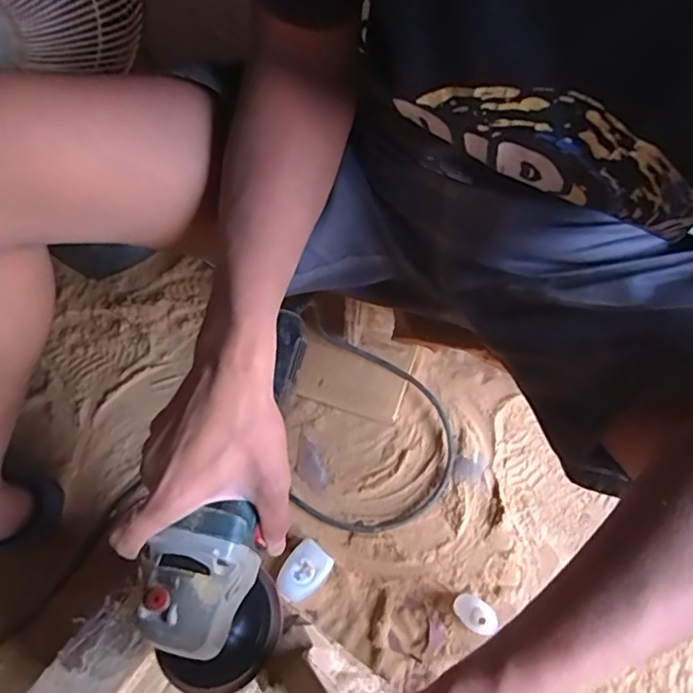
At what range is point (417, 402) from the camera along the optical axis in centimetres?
72.3

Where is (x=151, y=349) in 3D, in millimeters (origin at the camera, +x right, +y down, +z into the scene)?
(-261, 4, 775)

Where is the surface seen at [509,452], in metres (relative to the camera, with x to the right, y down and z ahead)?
(0.193, 0.125, 0.689)

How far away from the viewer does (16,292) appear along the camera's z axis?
17.82 inches

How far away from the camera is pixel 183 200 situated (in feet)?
1.446

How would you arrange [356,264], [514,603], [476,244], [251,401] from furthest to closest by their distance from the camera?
1. [514,603]
2. [356,264]
3. [476,244]
4. [251,401]

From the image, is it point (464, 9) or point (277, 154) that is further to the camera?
point (277, 154)

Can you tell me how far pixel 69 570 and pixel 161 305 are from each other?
34.7 centimetres

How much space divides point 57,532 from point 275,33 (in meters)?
0.599

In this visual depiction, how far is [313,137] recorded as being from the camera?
39.9 cm

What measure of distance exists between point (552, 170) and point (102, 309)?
2.182 feet

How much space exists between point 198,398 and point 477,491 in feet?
1.324

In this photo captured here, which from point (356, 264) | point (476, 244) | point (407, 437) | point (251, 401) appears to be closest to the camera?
point (251, 401)

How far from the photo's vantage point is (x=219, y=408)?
0.367 m

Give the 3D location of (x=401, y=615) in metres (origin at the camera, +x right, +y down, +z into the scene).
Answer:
(0.058, 0.285, 0.616)

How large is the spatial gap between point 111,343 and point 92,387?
0.064 m

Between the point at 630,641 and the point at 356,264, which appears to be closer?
the point at 630,641

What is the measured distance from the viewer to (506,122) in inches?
11.59

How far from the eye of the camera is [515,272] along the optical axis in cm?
44.4

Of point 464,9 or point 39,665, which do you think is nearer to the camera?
point 464,9

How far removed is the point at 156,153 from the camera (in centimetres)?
42.2

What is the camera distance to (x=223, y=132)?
424 millimetres

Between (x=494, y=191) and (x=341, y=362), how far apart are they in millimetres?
365
